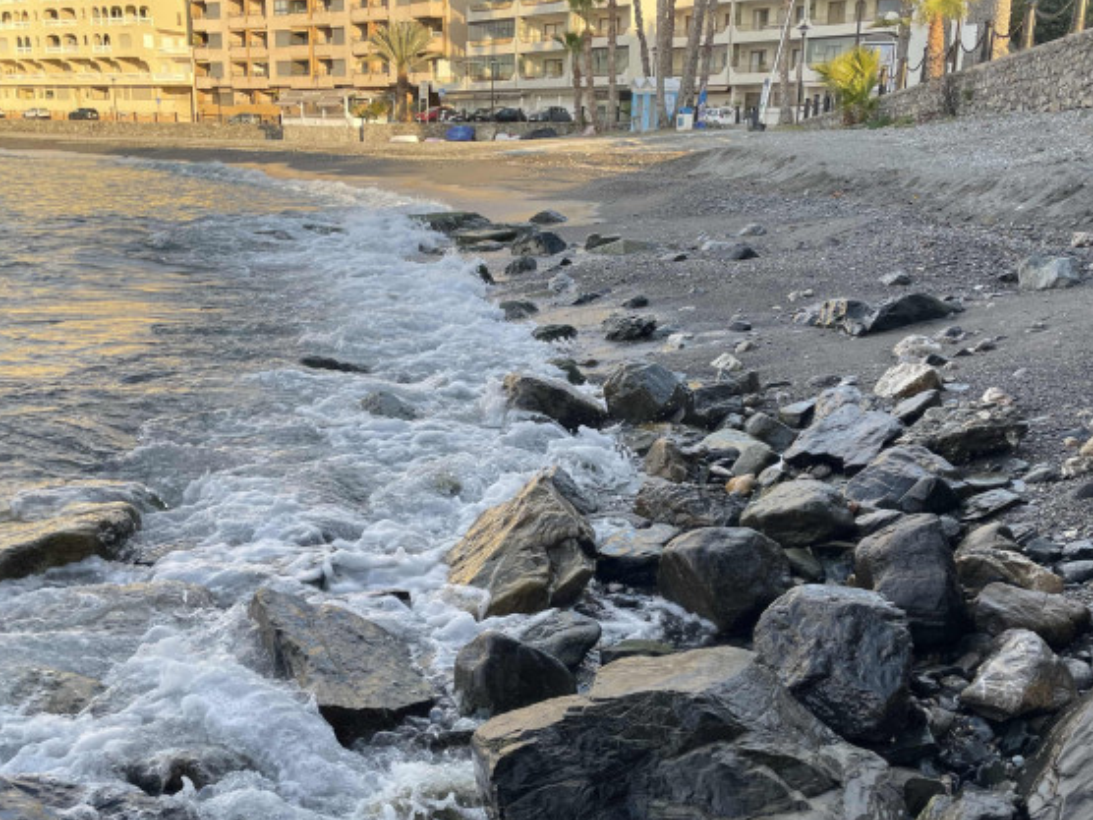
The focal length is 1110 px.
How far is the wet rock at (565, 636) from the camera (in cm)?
504.3
